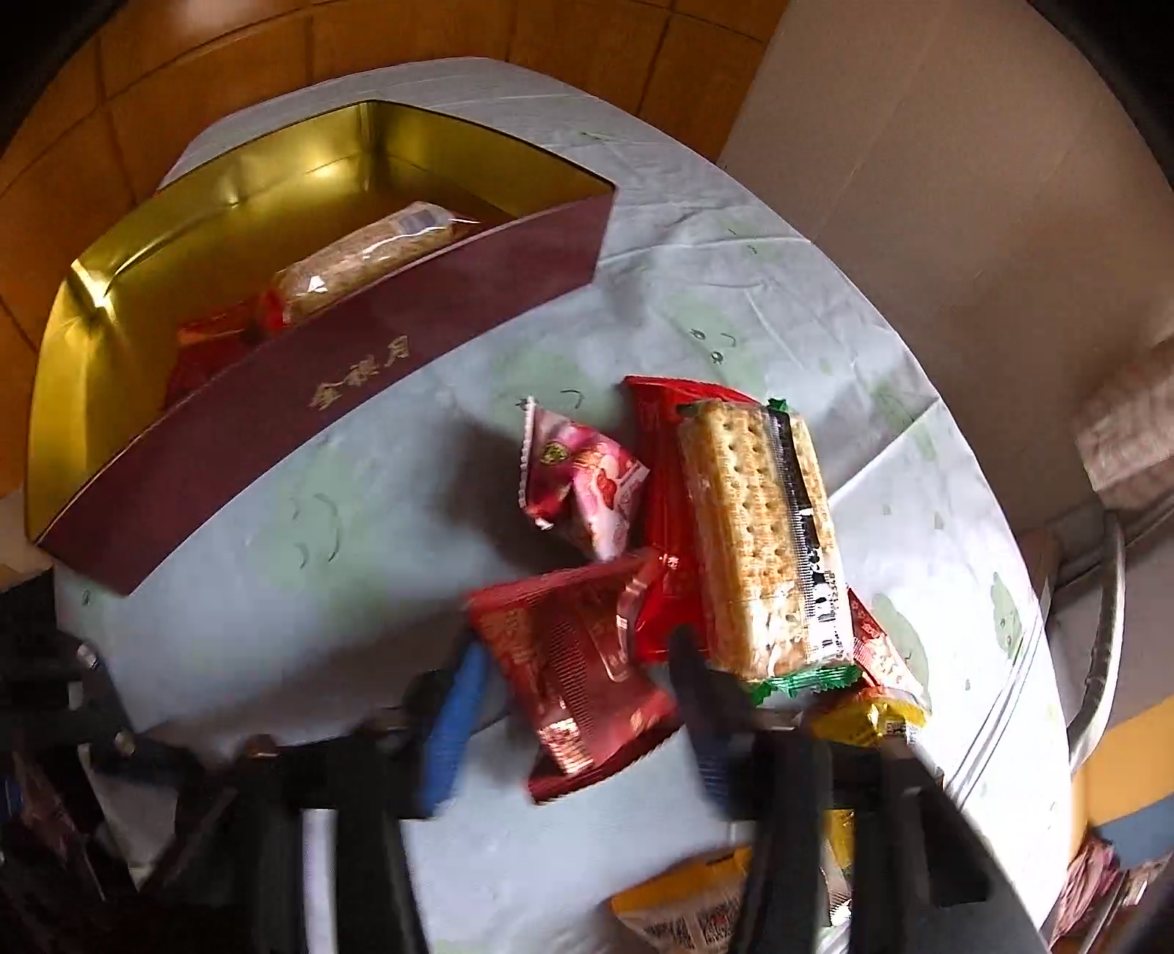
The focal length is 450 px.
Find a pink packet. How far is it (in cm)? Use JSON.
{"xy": [588, 485], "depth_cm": 13.1}
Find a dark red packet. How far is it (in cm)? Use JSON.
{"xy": [580, 676], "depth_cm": 10.6}
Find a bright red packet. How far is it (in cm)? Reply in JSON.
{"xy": [661, 470], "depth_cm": 15.4}
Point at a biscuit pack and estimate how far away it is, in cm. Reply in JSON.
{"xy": [764, 536], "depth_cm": 12.8}
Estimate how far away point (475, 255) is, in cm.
13.6
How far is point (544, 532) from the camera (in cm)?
15.2
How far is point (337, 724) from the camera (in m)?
0.114
